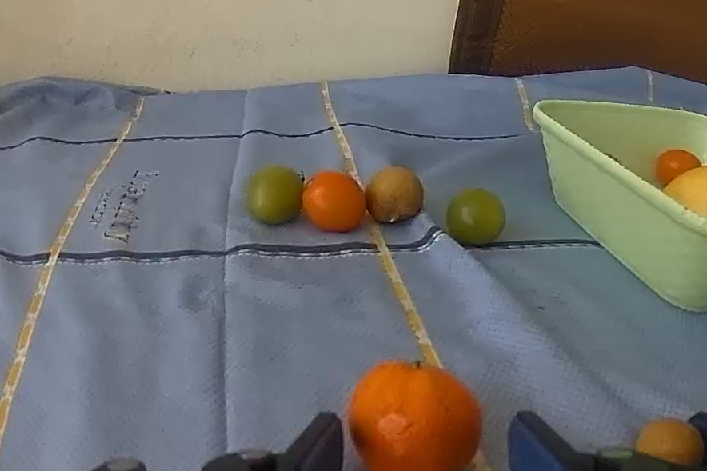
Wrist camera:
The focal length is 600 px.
Which way, right or left, is the wrong direction to pan the camera to centre the green fruit @ [475, 212]? Return JSON.
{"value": "left"}

Which half of the picture (right or left) would you mask so that the part of the green tray @ [604, 190] stays visible? Return JSON.
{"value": "left"}

Taking image rows numbered from the bottom, is the row of the green fruit @ [475, 212] minus the row of the large orange @ [413, 417] positive or negative? Return JSON.
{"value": "positive"}

